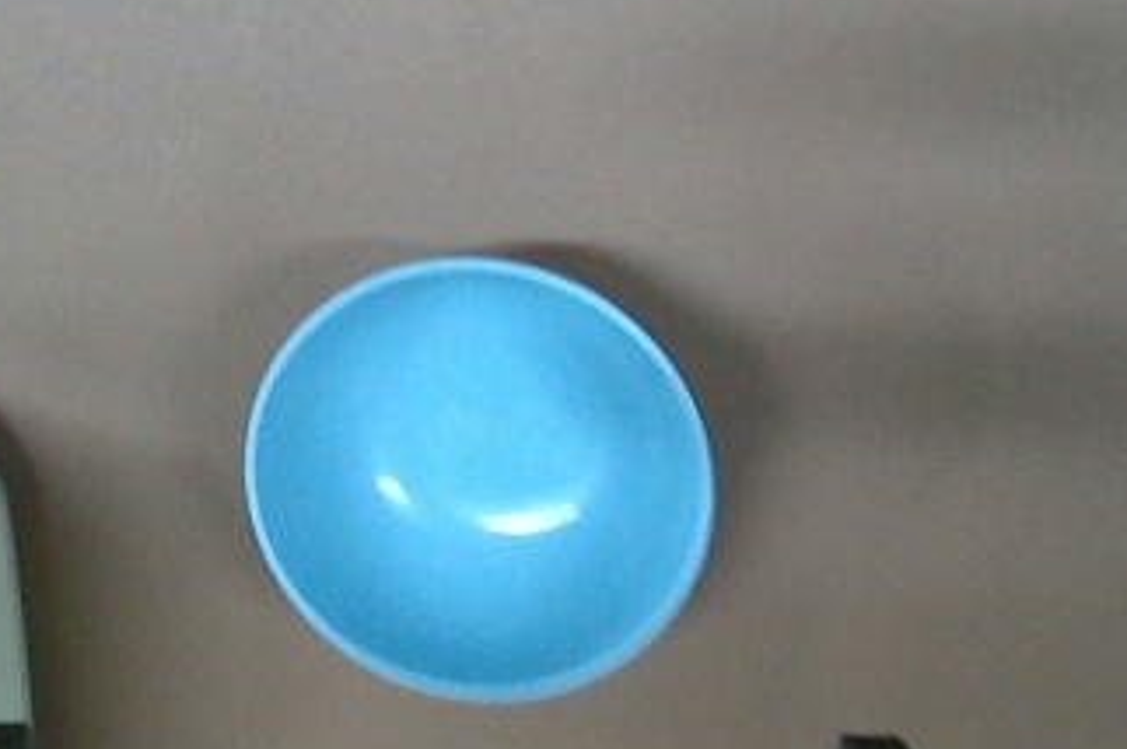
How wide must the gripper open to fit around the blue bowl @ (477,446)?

13.6 cm.

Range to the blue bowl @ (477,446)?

43.2 cm.

